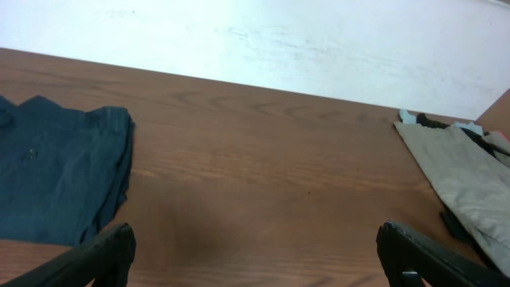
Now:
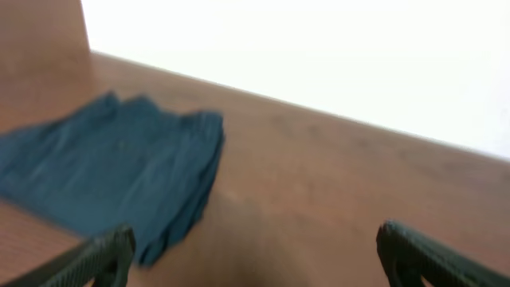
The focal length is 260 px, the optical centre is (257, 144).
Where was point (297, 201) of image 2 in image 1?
[204, 167]
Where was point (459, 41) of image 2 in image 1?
[319, 15]
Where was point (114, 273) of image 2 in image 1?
on the gripper
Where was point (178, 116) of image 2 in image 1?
[83, 113]
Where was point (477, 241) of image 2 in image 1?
[333, 168]
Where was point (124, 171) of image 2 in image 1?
[43, 177]
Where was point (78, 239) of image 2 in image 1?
[16, 242]
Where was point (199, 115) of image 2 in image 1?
[104, 112]
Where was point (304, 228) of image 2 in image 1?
[211, 187]
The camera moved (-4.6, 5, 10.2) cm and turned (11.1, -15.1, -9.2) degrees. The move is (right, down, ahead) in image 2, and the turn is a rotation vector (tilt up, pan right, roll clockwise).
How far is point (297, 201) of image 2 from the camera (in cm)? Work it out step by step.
Match in image 1: (204, 167)
Lens distortion: small
Corrected for the turn = (204, 167) rotated by (-11.1, 15.1, 9.2) degrees = (265, 215)
Disparity in x = 265 − 297 = -32 px
Pixels from centre = 265 − 257 = 8 px
Depth = (focal length × move right − pixels from centre × move ahead) ÷ disparity = (260 × (-4.6) − 8 × 10.2) ÷ (-32) = (-1196 − 81.6) ÷ (-32) = -1277.6 ÷ (-32) = 39.9 cm
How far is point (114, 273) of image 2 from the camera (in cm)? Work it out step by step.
Match in image 1: it moves with the camera, so can't triangulate
Depth ≈ 8.3 cm
